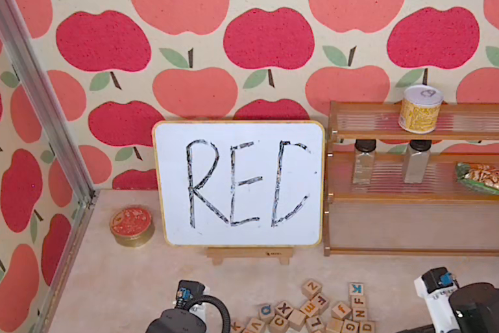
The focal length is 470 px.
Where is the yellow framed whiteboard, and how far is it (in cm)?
(225, 183), 99.3 cm
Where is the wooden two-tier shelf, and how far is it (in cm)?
(480, 183), 97.2 cm
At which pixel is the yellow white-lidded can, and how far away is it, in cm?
(416, 117), 90.3 cm
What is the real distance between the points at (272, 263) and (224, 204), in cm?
18.0
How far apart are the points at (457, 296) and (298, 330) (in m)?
0.44
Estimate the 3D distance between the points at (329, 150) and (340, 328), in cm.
38.5
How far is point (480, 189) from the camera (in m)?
0.98
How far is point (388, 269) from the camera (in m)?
1.08
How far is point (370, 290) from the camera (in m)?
1.04
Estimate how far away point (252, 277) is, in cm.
106.2
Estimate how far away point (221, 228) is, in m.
1.03
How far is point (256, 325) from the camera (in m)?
0.96
